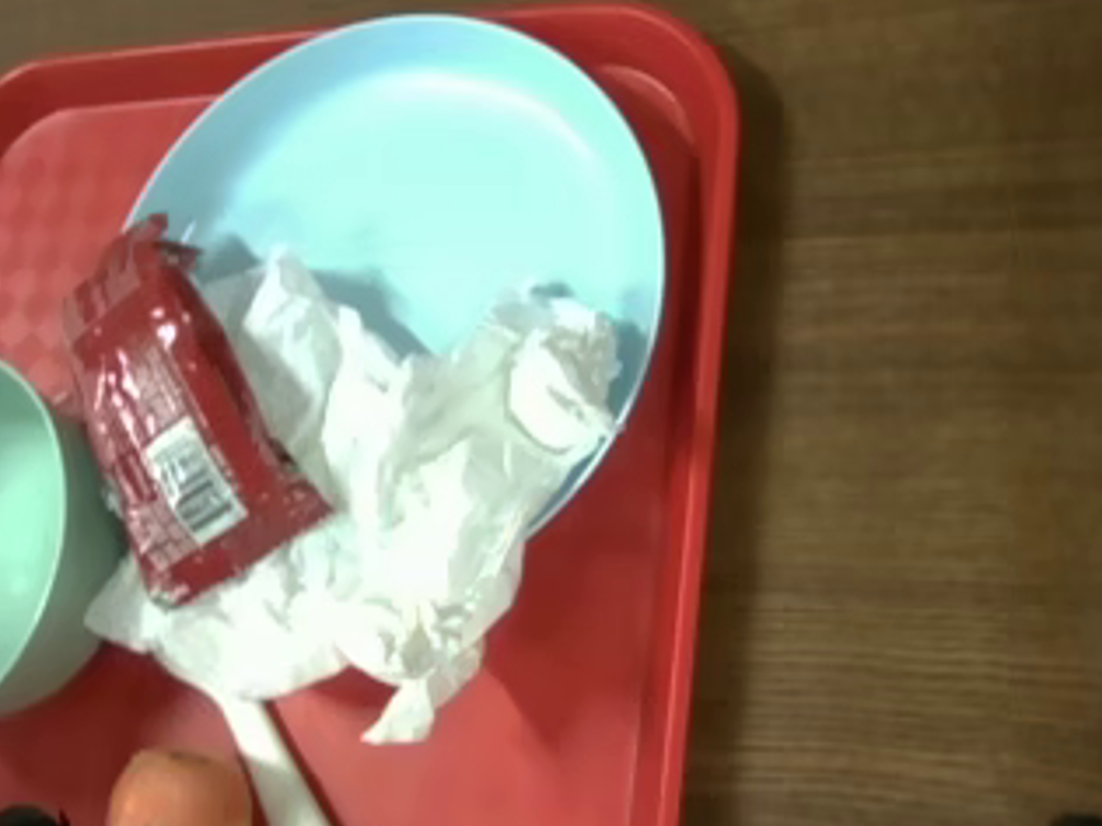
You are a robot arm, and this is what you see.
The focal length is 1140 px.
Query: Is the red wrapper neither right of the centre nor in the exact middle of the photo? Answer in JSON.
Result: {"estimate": "yes"}
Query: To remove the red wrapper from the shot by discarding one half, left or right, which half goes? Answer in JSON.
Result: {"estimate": "left"}
